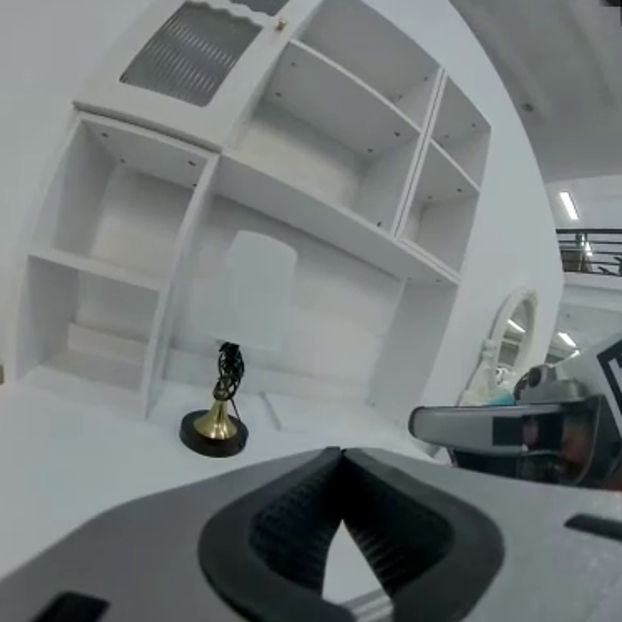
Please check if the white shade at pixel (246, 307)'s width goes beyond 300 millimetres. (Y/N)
N
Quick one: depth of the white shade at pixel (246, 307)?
368 millimetres
